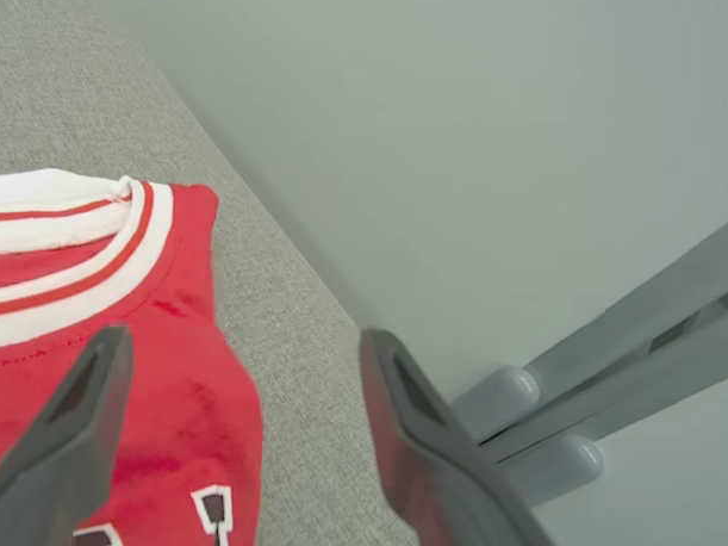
deeper object, the surface at <695, 140> vs the surface at <471, 298>:
the surface at <471, 298>
the surface at <705, 405> camera range:
438 millimetres
camera depth of the surface at <608, 426>:
479 millimetres
the surface at <479, 311> depth:
511 millimetres
lens-to-surface at <641, 172> distance:
418 millimetres
the surface at <584, 485> depth:
502 millimetres
d(the surface at <705, 405>, the surface at <608, 426>):
65 millimetres
